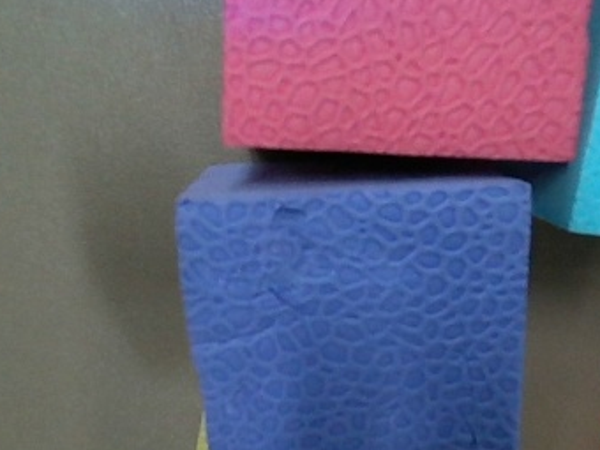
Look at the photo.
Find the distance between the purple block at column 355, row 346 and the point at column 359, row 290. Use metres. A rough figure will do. 0.01 metres
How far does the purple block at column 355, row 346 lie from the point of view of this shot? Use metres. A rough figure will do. 0.11 metres
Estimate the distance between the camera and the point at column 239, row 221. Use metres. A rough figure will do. 0.10 metres
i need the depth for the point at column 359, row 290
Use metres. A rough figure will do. 0.11 metres
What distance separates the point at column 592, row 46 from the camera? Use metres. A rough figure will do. 0.11 metres
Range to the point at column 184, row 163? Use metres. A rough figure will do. 0.17 metres
